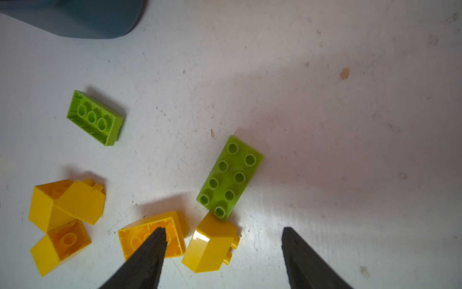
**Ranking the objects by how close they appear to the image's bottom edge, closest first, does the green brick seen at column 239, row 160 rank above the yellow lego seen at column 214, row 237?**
No.

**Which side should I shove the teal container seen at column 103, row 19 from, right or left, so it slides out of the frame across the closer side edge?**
Right.

